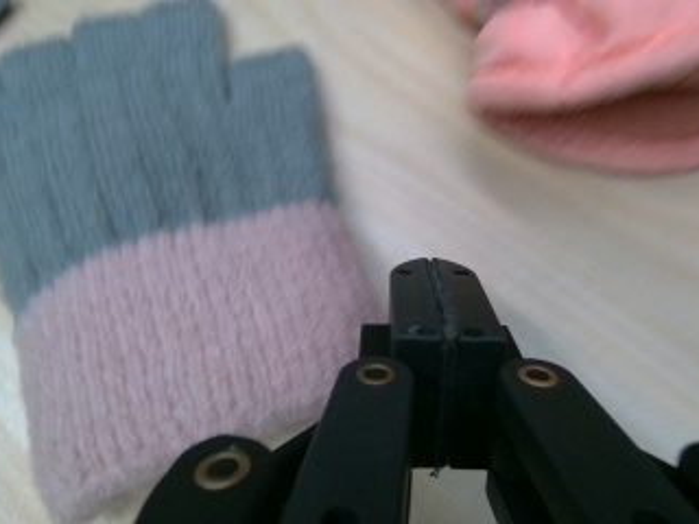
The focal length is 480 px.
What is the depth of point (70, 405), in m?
0.113
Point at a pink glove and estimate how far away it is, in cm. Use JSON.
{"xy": [632, 84], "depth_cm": 10.8}
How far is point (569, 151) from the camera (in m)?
0.141
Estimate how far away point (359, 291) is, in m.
0.125
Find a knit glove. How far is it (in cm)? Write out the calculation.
Location: (138, 156)
Endpoints: (5, 294), (331, 195)
Span in pixels = √((331 − 5)² + (294 − 195)²) = 341 px
True span ≈ 9.4 cm
Distance = focal length × true span ÷ span in pixels = 480 × 9.4 ÷ 341 = 13.2 cm
